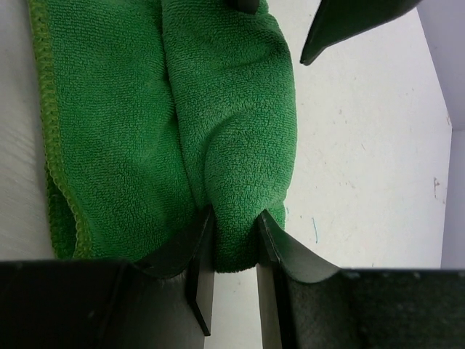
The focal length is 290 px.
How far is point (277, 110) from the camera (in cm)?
14.1
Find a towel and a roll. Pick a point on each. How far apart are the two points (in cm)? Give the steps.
Towel: at (102, 124), depth ~ 12.6 cm
Roll: at (240, 145), depth ~ 13.5 cm
Difference in the image plane ~ 6.2 cm
Depth difference = 13.5 - 12.6 = 0.9 cm
Distance = sqrt(difference in the image plane**2 + depth difference**2) = sqrt(6.2**2 + 0.9**2) = 6.3 cm
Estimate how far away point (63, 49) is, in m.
0.118
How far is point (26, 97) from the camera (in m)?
0.116
